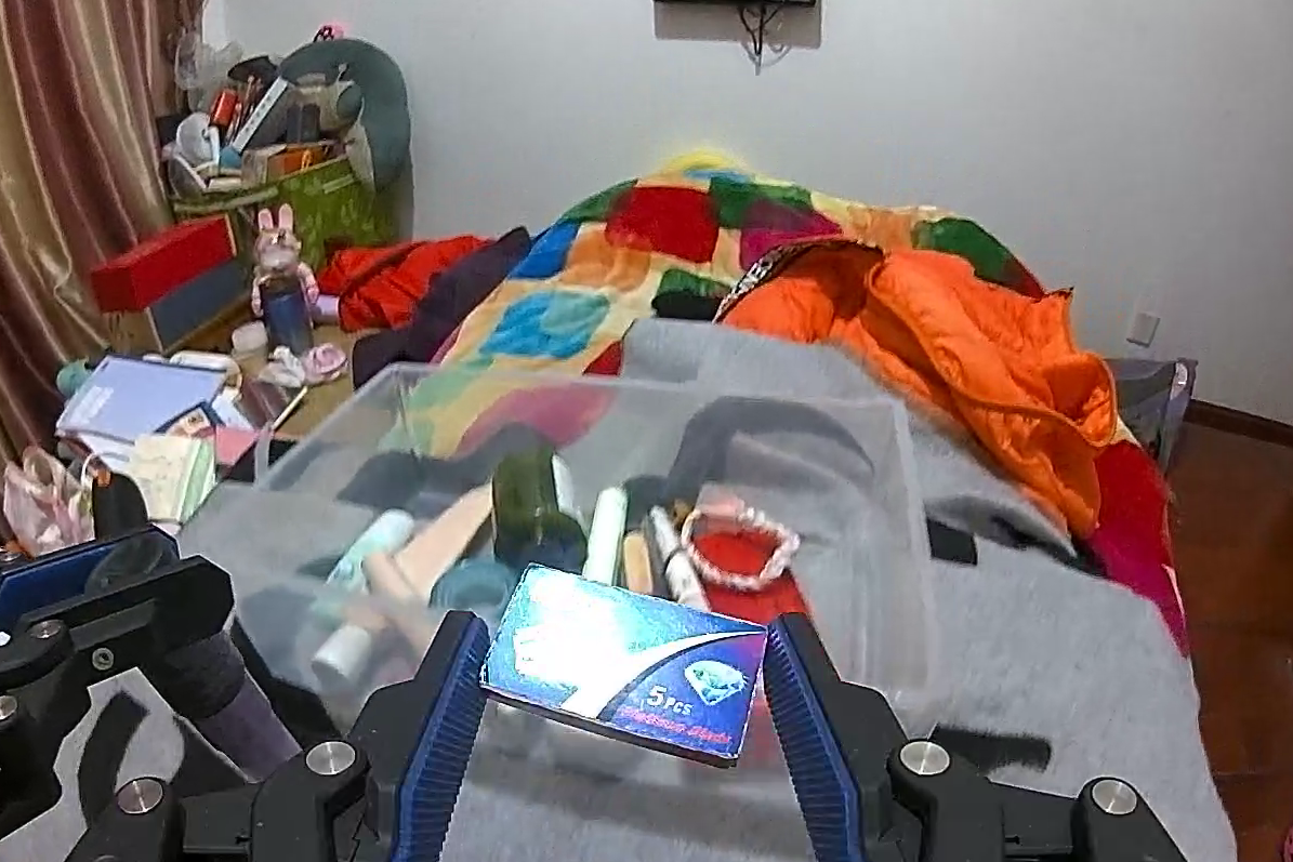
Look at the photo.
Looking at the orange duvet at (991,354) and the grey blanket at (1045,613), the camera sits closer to the grey blanket.
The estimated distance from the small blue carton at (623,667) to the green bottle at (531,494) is 7.1 inches.
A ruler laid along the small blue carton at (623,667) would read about 1.9 inches.
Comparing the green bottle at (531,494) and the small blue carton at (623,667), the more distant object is the green bottle.
